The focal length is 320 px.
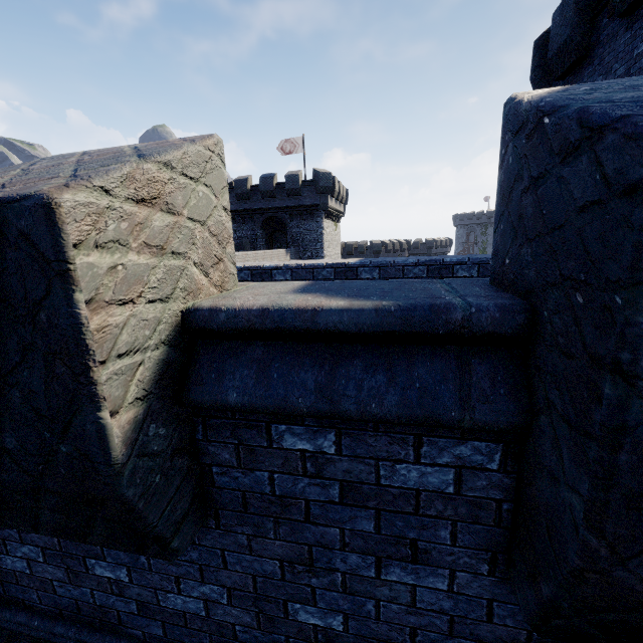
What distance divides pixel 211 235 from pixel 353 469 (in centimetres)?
154

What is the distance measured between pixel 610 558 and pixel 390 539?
1015 millimetres

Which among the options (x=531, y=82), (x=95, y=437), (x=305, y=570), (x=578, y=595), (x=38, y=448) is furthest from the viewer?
(x=531, y=82)

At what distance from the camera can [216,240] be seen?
1.99 metres

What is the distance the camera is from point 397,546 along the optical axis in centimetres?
168

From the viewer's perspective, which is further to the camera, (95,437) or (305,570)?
(305,570)

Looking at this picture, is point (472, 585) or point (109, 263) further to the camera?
point (472, 585)

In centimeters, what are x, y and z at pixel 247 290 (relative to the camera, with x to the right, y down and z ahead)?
(-48, -20, 208)

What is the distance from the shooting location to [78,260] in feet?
3.71

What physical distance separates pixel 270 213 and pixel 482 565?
3223cm

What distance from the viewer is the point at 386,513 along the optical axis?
165cm

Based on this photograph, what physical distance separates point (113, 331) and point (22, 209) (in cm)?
49

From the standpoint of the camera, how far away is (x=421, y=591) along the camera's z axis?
1.71m

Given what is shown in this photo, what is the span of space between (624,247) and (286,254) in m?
27.9

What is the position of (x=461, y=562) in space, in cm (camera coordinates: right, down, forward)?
(70, 121, 162)

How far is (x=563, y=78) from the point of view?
986cm

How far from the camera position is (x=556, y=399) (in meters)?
1.09

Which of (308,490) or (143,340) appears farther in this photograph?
(308,490)

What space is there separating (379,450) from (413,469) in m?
0.18

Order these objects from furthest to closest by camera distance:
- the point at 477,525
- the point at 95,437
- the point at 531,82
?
1. the point at 531,82
2. the point at 477,525
3. the point at 95,437

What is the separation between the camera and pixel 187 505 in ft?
5.68

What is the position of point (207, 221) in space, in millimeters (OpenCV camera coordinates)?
(-672, -589, 1895)

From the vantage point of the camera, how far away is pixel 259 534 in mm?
1872
